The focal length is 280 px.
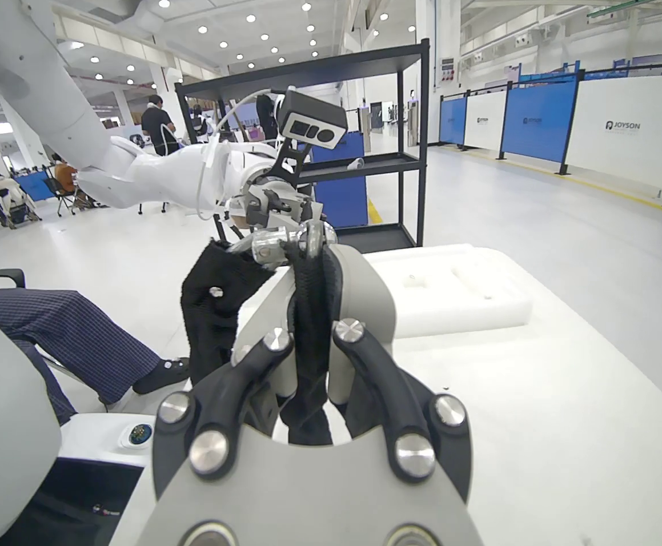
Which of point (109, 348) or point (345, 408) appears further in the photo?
point (109, 348)

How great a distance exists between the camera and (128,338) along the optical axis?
35.07 inches

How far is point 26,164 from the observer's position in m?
3.762

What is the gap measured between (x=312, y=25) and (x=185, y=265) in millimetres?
5393

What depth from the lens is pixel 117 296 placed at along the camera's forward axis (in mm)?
1614

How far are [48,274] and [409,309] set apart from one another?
108.29 inches

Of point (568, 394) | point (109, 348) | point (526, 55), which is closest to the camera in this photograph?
point (568, 394)

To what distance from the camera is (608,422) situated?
0.275 meters

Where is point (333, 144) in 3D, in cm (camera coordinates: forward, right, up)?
(28.8, 0.1, 13.8)

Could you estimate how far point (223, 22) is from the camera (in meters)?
4.533

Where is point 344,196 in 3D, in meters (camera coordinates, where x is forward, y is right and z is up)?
(1.953, 0.080, 0.550)

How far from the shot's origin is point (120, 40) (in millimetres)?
3733

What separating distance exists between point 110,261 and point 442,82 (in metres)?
4.730

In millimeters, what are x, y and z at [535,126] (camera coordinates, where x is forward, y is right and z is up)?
(3228, 2512, 1798)

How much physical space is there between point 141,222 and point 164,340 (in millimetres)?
2258

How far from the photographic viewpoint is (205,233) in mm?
2454

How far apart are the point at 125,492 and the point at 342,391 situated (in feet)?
2.439

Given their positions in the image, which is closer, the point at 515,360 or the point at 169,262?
the point at 515,360

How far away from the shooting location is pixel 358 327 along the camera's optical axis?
90mm

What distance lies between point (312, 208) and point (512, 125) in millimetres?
4496

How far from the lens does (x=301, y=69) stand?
741 mm

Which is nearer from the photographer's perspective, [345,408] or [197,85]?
[345,408]

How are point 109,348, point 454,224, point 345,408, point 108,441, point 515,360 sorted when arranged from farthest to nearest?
point 454,224, point 109,348, point 108,441, point 515,360, point 345,408
